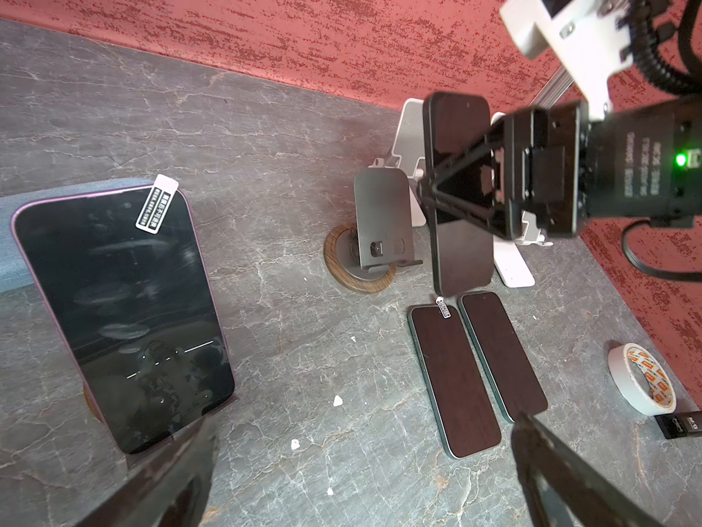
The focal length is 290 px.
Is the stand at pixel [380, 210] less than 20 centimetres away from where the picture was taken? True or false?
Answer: False
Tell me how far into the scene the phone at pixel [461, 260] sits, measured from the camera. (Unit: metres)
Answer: 0.236 metres
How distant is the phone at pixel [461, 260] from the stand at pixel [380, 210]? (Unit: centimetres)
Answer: 10.3 centimetres
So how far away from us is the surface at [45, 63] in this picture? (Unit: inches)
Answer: 14.0 inches
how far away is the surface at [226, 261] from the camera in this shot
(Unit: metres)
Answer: 0.307 metres
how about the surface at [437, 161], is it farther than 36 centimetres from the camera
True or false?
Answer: False
